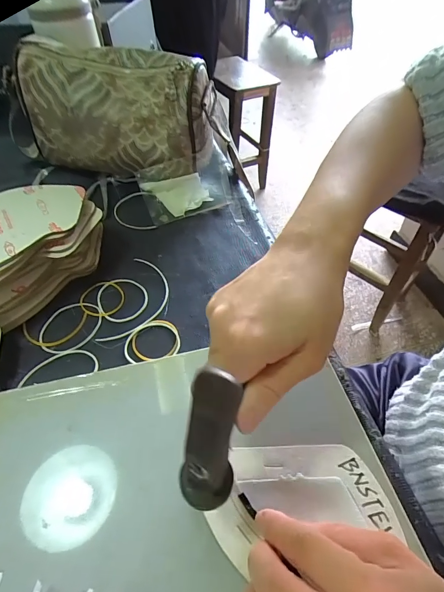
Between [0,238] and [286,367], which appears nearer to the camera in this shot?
[286,367]

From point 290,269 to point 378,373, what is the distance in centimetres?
29.8

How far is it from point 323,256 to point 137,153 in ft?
1.058

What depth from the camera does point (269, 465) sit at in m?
0.235

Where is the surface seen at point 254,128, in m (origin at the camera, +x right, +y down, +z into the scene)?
(0.243, -1.245, 2.544)

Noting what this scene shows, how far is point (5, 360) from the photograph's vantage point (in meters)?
0.313

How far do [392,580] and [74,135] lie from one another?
1.642 feet

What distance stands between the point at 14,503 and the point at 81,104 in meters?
0.408

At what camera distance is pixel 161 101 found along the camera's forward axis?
407mm

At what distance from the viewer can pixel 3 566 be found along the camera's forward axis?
0.668 feet

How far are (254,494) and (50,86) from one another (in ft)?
1.558

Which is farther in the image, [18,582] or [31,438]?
[31,438]

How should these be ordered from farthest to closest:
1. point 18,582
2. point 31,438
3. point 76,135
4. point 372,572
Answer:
1. point 76,135
2. point 31,438
3. point 18,582
4. point 372,572

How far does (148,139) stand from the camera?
0.420 meters

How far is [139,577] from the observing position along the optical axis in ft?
0.664

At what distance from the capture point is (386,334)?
3.923ft

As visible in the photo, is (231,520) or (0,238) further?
(0,238)

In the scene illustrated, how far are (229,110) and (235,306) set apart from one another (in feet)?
5.153

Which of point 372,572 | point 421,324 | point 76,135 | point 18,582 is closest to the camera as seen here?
point 372,572

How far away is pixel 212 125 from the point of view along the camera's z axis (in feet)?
1.427

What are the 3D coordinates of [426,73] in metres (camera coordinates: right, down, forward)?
(0.153, -0.167, 0.257)

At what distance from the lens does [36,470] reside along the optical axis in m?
0.238

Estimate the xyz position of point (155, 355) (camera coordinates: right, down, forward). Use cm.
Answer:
(-6.1, 5.5, 31.6)
